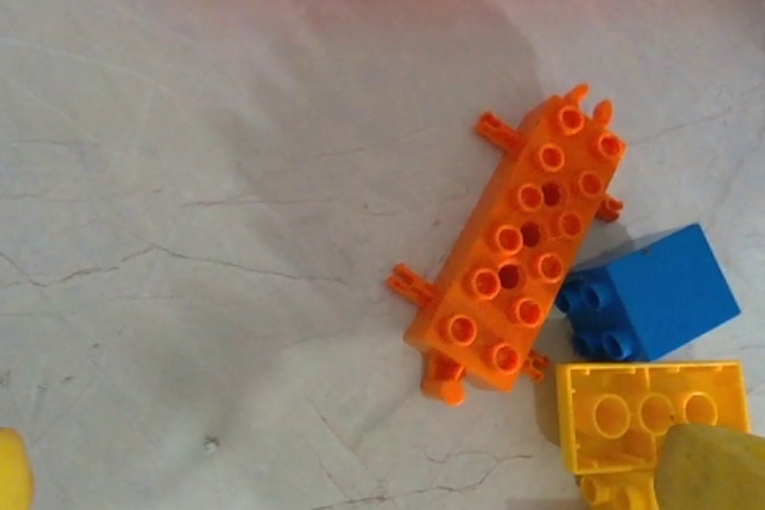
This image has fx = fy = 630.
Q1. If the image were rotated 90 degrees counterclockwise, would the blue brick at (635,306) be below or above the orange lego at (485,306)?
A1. Above

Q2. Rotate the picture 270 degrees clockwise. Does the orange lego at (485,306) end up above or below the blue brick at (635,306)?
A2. Below

